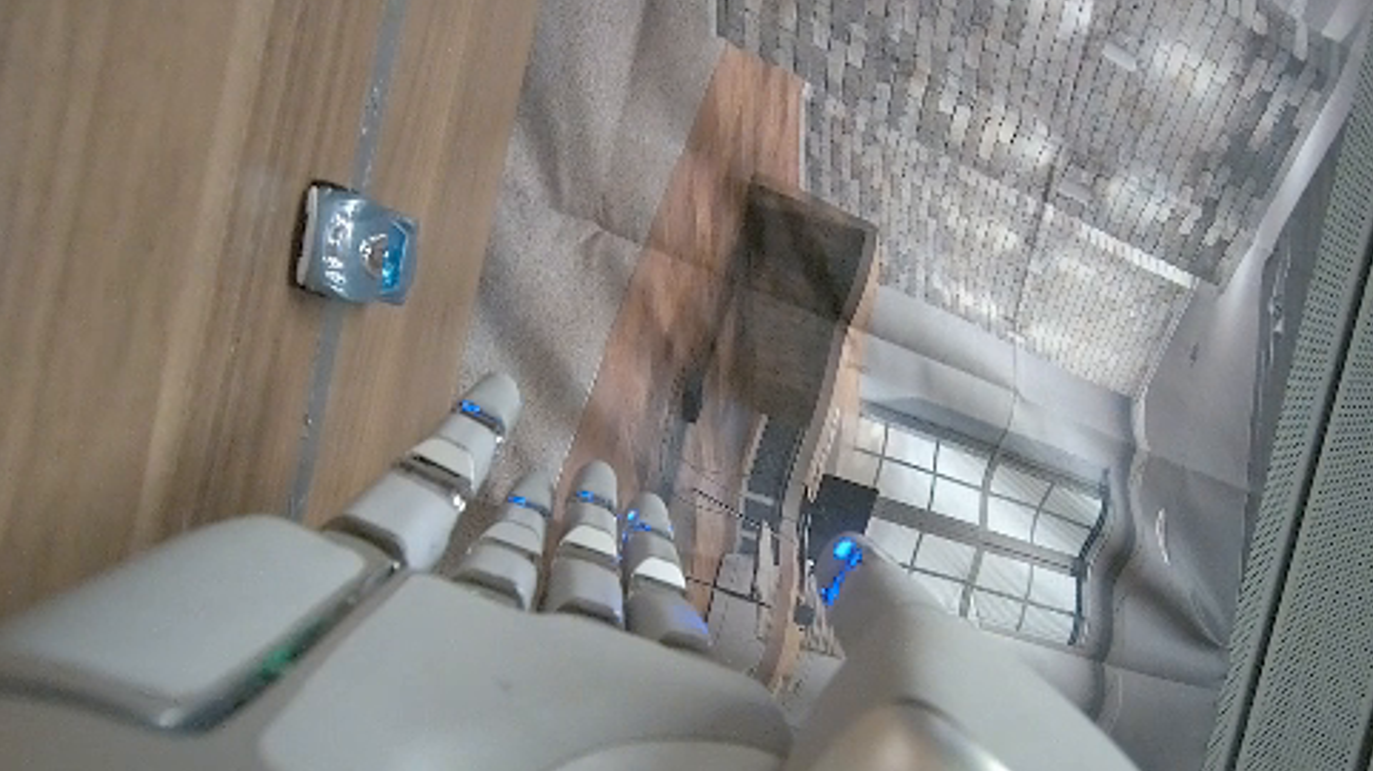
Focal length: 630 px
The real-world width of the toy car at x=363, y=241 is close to 3.0 cm.
